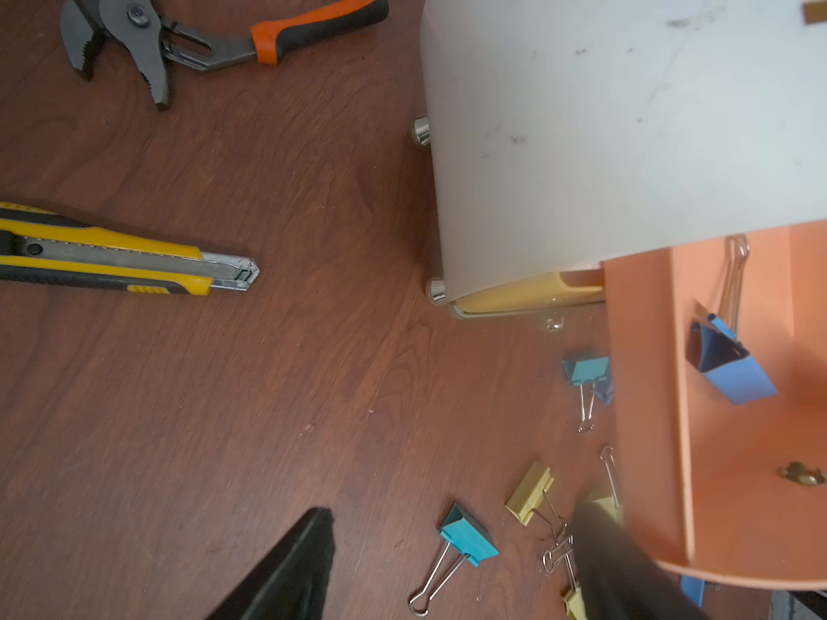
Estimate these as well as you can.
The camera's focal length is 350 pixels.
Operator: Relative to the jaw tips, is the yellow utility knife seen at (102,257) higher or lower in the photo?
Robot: higher
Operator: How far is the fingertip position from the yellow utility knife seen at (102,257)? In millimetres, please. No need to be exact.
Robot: 231
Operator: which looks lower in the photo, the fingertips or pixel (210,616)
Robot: pixel (210,616)
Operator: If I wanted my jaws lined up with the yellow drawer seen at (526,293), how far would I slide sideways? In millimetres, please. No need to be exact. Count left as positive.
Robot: -30
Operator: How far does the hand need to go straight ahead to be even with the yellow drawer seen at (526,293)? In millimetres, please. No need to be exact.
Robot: 77
